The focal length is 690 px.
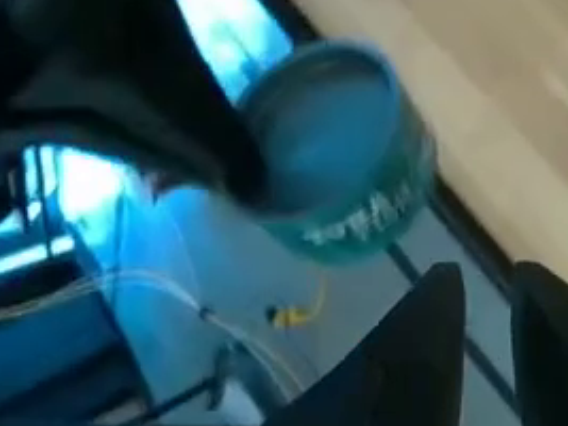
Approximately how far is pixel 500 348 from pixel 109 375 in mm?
3369

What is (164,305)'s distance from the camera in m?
4.32

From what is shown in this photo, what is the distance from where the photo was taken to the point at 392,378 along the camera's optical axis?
0.07 m

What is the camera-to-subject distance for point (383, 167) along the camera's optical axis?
196 mm

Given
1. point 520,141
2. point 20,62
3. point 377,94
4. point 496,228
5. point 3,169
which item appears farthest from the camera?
point 3,169

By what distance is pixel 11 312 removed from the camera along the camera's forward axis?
469.0cm

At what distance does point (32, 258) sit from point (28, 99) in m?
4.81

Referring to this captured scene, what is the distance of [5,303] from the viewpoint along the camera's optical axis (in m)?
4.68

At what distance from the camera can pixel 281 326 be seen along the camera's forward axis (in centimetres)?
307.3

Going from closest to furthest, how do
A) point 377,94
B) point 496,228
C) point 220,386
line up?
point 377,94, point 496,228, point 220,386

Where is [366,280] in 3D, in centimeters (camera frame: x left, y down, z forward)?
(-29.3, 23.1, 239.2)

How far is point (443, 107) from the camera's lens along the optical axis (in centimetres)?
57.1

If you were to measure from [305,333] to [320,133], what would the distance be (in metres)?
2.75

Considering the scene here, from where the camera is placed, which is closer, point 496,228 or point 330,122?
point 330,122

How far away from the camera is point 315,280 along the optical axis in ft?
8.80

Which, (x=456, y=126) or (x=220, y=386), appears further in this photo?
(x=220, y=386)

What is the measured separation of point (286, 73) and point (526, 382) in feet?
0.50

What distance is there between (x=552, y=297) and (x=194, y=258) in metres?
3.60

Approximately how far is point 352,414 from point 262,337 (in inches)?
128.72

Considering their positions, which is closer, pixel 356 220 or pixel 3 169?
pixel 356 220

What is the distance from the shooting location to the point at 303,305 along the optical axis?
2835 millimetres

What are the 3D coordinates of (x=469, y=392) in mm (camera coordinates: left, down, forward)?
(-582, 566, 2127)

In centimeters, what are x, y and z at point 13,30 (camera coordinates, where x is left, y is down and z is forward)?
(6.5, -4.5, 18.1)
